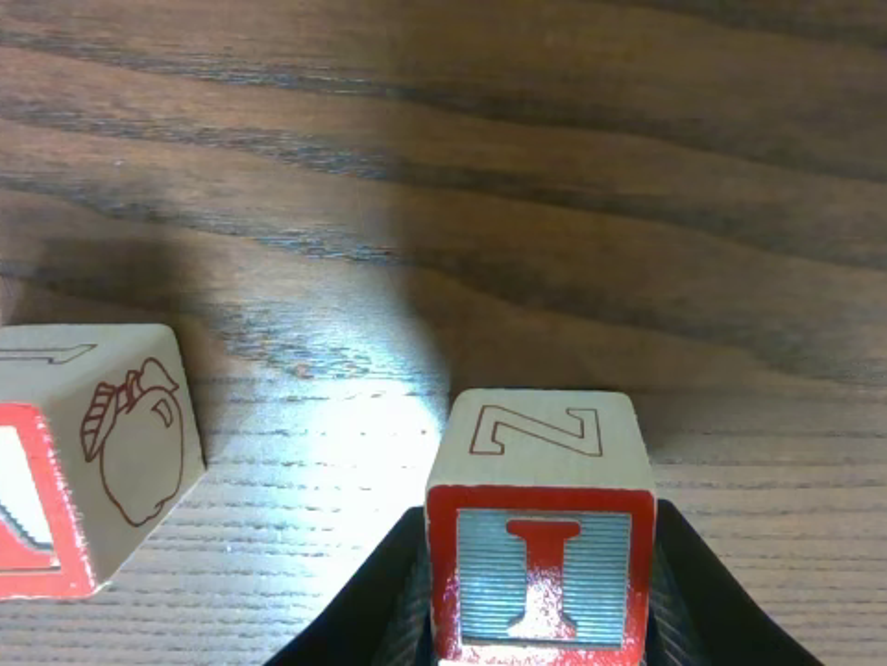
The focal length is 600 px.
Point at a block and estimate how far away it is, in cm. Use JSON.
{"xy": [72, 444], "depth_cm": 7.7}
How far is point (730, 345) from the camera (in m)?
0.10
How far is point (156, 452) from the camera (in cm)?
9.4
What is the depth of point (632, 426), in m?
0.09
